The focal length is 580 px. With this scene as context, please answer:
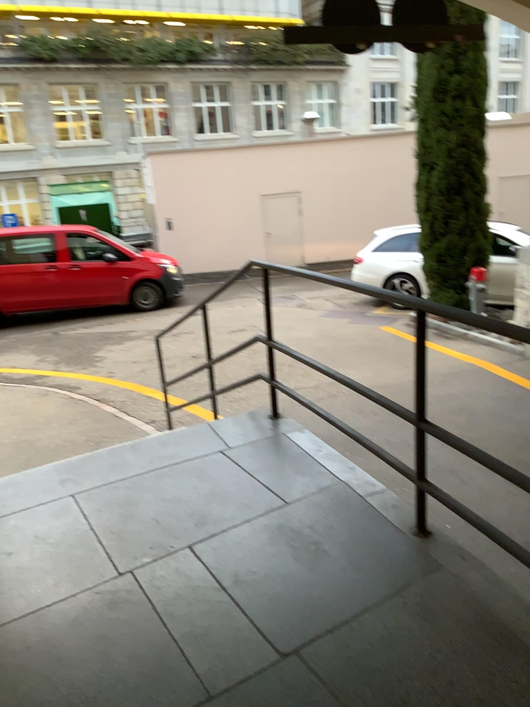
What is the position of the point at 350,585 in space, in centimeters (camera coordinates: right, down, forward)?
(30, 83, 203)

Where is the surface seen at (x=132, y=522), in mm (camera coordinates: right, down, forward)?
(-566, 760, 2521)

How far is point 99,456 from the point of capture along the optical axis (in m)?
3.13

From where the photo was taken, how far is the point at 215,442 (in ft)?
10.6

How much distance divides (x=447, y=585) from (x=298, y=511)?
0.72 meters

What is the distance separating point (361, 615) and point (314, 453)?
114 cm

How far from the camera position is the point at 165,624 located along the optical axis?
192 cm

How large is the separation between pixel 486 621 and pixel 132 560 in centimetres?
128

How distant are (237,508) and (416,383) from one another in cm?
99

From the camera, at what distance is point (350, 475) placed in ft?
9.02

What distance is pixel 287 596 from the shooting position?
6.57 feet

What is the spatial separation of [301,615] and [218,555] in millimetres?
460

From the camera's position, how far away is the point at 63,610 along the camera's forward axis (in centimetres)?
202

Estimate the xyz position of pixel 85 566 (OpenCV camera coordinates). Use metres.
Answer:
(-0.68, 0.85, 2.25)

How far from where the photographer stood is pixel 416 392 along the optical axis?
2131 millimetres

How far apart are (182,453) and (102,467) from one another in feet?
1.36

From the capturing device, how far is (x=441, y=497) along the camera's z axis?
2107mm

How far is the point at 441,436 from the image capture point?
2.10 meters
